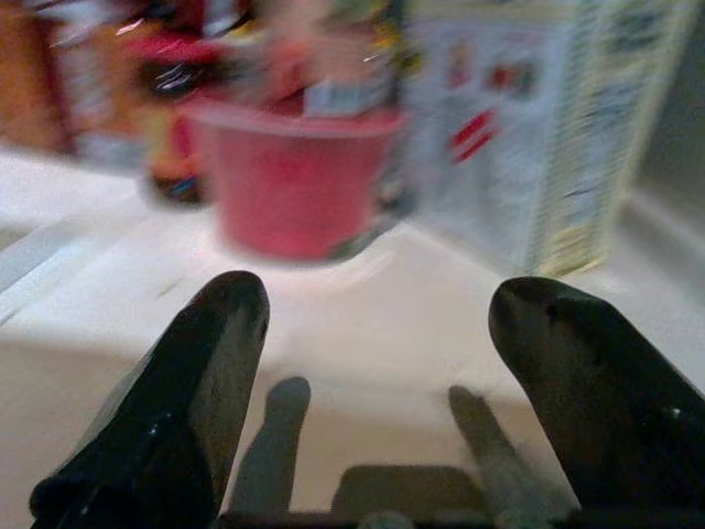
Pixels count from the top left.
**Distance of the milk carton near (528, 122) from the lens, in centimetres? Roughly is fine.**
23 centimetres

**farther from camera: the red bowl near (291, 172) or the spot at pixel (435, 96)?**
the spot at pixel (435, 96)

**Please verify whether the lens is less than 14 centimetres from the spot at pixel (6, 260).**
no

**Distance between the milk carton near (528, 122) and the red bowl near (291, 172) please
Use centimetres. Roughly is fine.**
13 centimetres

